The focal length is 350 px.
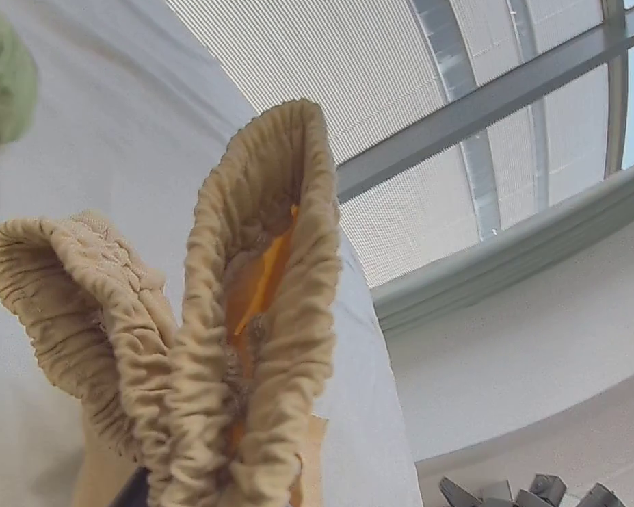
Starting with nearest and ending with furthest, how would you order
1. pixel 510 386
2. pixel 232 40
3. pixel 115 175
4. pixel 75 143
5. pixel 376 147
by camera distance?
pixel 75 143, pixel 115 175, pixel 232 40, pixel 376 147, pixel 510 386

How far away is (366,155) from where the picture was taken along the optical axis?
5.193ft

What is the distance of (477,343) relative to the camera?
2050 mm

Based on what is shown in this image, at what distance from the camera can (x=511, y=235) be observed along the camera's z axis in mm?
1879

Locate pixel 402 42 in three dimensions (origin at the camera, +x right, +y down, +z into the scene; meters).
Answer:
(0.359, -0.771, 1.268)

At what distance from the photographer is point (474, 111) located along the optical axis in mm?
1451

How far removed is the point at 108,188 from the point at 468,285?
204.4 centimetres

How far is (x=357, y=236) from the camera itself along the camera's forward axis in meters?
1.80

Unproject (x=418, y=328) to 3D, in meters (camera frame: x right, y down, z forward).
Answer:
(0.631, 0.444, 2.204)

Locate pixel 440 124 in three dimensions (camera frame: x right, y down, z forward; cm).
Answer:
(53.7, -53.0, 149.6)

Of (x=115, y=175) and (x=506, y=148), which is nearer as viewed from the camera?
(x=115, y=175)

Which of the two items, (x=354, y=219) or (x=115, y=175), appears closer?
(x=115, y=175)

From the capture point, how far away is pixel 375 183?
1565mm

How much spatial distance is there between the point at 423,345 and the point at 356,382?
1.53m

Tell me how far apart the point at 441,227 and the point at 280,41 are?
3.931ft

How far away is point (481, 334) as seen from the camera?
81.39 inches

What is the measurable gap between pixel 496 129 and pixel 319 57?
876 millimetres

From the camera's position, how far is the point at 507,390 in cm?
186.0

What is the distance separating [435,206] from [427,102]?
499 millimetres

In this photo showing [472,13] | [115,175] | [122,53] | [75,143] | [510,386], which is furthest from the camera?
[510,386]

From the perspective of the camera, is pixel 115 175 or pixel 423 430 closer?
pixel 115 175

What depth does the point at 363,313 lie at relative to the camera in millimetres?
1204

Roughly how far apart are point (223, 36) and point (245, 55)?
10.2cm
